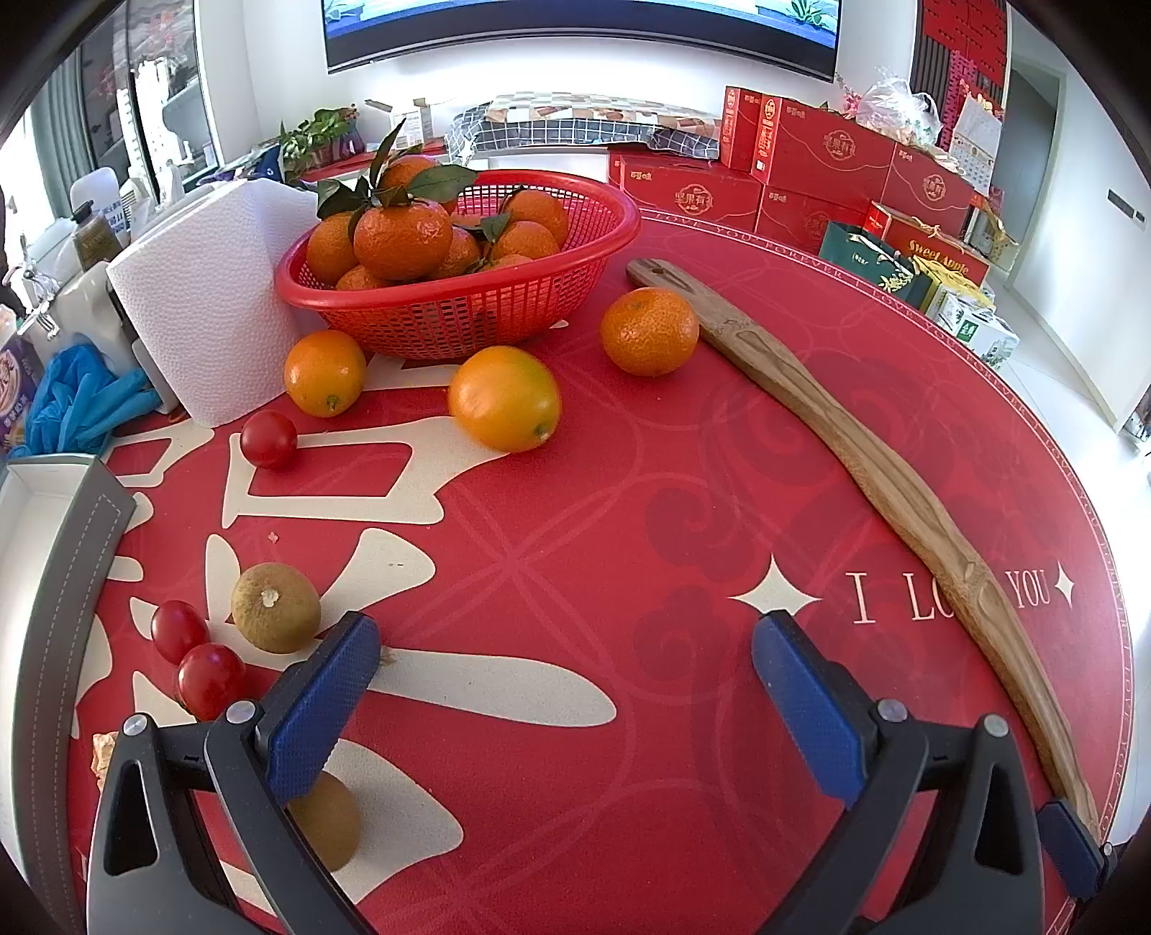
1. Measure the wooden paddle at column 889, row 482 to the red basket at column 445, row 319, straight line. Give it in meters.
It comes to 0.172 m.
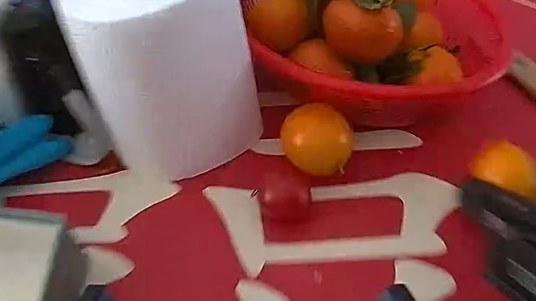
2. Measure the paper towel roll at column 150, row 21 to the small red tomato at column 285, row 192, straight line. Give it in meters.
It comes to 0.094 m.
